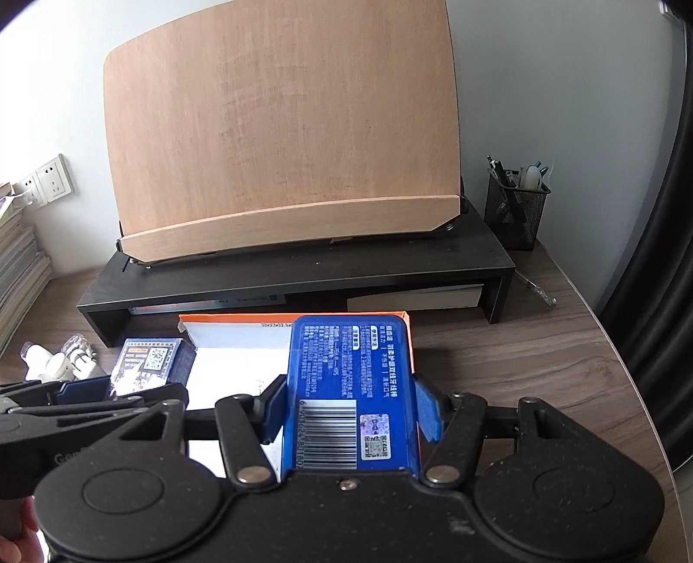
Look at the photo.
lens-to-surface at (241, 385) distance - 28.9 centimetres
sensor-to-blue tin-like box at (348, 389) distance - 12.4 centimetres
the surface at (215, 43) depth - 22.4 centimetres
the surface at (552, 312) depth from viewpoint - 32.6 centimetres
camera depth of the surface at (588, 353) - 27.6 centimetres
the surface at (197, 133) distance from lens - 27.0 centimetres
